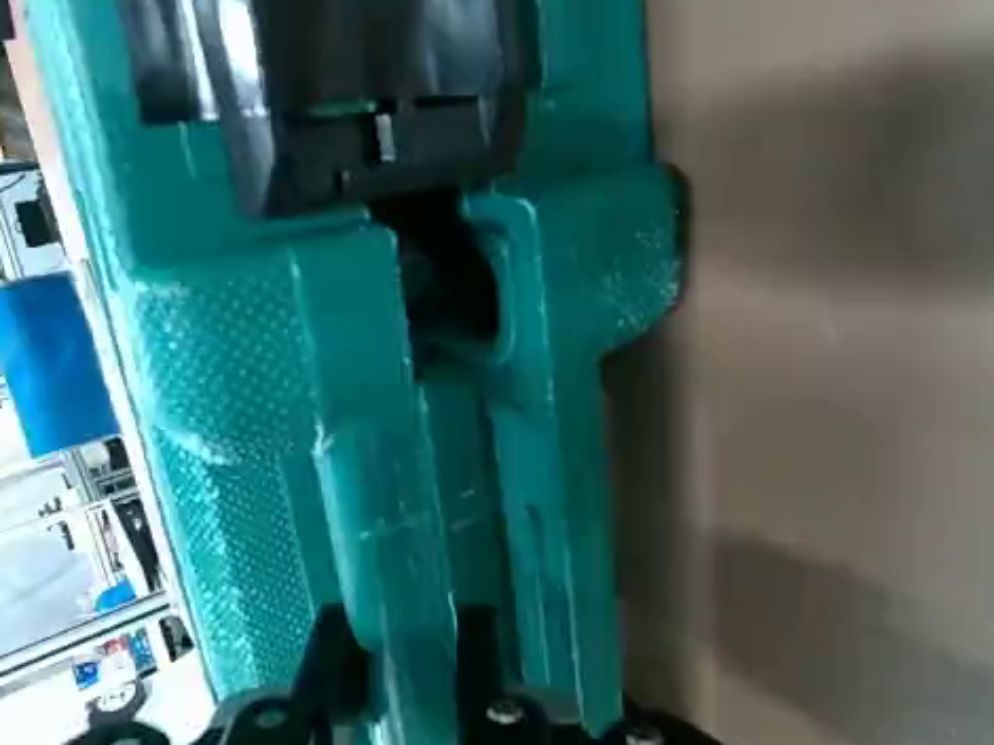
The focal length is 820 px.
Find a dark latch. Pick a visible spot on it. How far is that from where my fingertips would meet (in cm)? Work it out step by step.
Where the fingertips would meet: pixel (414, 640), depth ≈ 15.6 cm
Dark latch: pixel (341, 32), depth ≈ 10.6 cm
Forward = object depth - fingertip depth = 10.6 - 15.6 = -5.0 cm
Right of the fingertips ≈ -0.7 cm
Down from the fingertips ≈ -9.6 cm
Distance = sqrt(forward^2 + right^2 + down^2) = sqrt((-5.0)^2 + (-0.7)^2 + (-9.6)^2) = 10.8 cm
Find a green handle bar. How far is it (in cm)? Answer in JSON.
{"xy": [413, 479], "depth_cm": 12.9}
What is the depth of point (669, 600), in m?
0.188
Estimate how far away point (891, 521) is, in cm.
13.1
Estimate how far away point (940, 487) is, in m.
0.122
